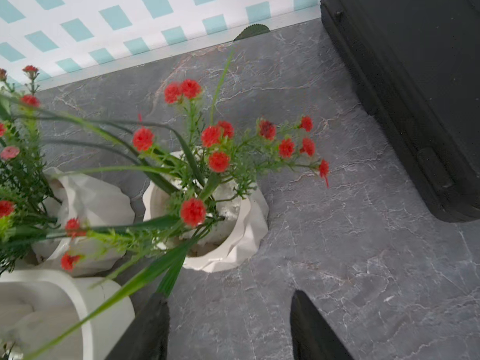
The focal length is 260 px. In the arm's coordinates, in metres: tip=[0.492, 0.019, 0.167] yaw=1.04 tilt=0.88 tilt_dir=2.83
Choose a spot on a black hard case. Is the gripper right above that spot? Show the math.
Black hard case: at (468, 25)
Where the gripper would land: (275, 295)
Offset right in the image ≈ 0.156 m
Offset up in the image ≈ 0.173 m
Image right, in the arm's axes = (cos(yaw), sin(yaw)) = (cos(1.04), sin(1.04)) = (0.506, 0.862)
Image up, in the arm's axes = (-sin(yaw), cos(yaw)) = (-0.862, 0.506)
Move = offset right × image right + offset up × image up = 0.156 × (0.506, 0.862) + 0.173 × (-0.862, 0.506) = (-0.070, 0.222) m
Goal = tip + move = (0.492, 0.019) + (-0.070, 0.222) = (0.422, 0.241) m
Length of the move = √((-0.070)² + 0.222²) = 0.233 m
Lined up (within 0.02 m)? 0.233 ≥ 0.02, so no
